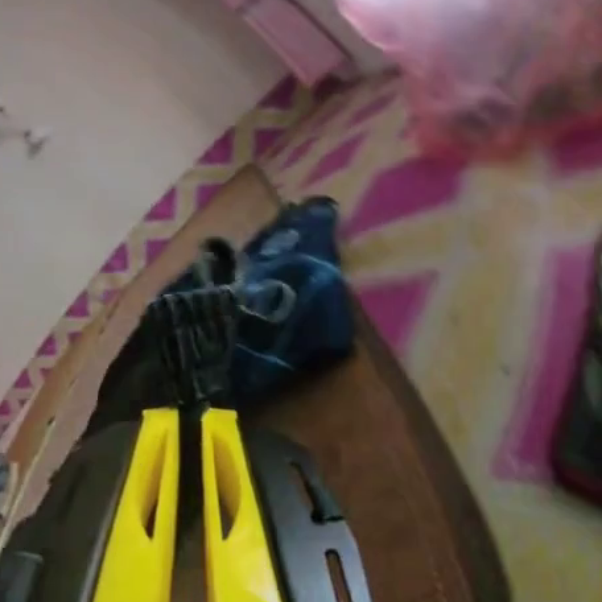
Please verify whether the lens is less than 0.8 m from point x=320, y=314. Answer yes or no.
yes

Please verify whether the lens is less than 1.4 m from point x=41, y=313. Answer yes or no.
no

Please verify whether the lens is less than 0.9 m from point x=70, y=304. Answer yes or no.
no

